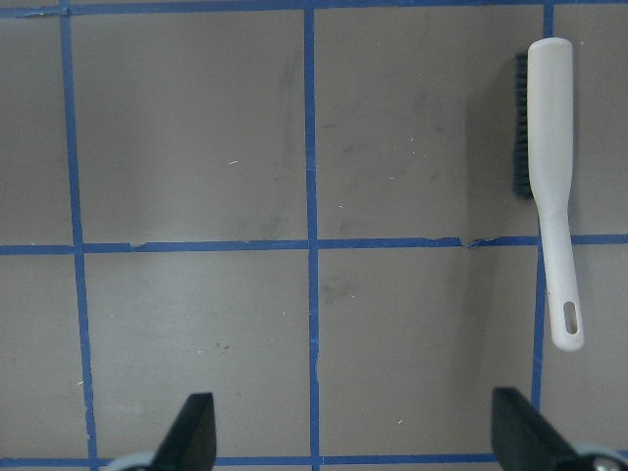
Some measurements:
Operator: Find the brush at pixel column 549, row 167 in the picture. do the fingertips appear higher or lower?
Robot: Lower.
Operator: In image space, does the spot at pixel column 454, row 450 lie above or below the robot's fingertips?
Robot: Below.
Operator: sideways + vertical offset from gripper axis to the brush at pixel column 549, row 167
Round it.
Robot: 19 cm right and 9 cm up.
